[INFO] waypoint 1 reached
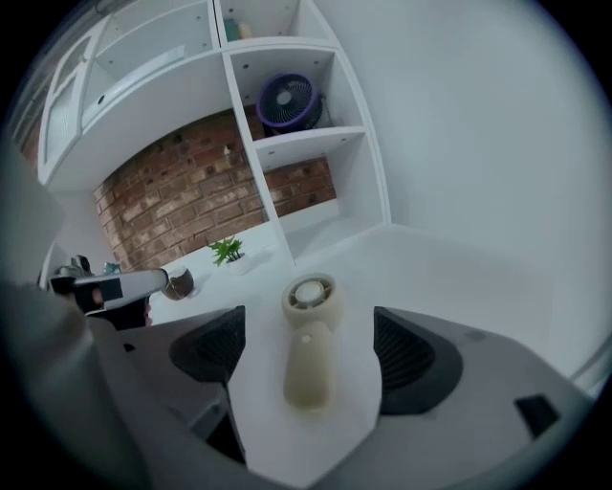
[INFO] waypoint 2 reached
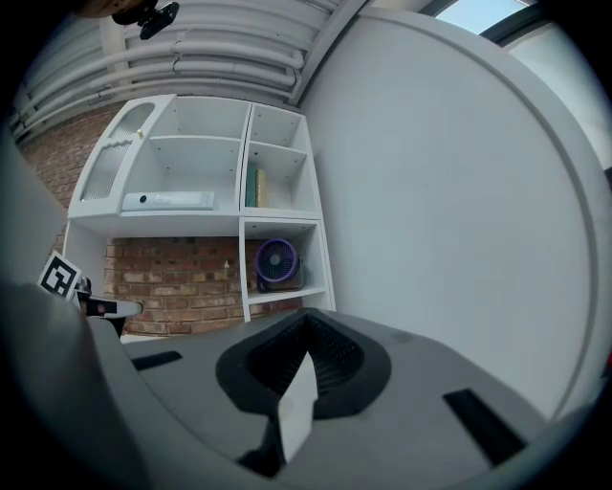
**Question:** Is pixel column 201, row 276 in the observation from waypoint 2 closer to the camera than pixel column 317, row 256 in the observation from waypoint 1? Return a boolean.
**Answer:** False

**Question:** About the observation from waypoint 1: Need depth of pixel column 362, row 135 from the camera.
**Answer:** 0.293 m

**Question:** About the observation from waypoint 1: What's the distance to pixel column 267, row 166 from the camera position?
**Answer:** 0.382 m

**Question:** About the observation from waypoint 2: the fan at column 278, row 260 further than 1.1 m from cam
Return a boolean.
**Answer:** False

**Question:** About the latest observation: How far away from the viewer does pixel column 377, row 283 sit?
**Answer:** 0.458 m

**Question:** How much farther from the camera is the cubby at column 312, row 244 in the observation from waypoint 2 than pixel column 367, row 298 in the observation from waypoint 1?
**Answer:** 0.373 m

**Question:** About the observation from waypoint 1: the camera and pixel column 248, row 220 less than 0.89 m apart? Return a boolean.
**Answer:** True

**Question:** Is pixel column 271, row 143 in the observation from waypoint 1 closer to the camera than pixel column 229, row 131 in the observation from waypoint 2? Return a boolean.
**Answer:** True

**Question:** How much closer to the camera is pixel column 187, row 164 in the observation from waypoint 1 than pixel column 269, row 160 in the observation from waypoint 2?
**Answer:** 0.186 m

